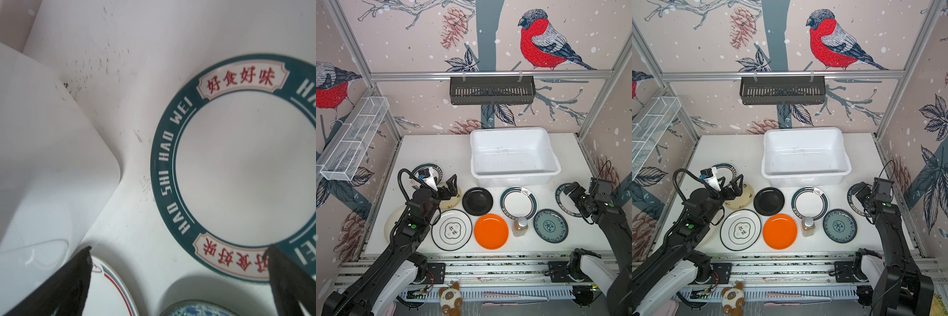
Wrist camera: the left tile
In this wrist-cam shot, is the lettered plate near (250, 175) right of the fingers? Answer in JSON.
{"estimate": true}
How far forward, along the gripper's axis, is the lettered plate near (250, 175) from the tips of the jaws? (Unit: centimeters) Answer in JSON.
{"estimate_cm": 7.9}
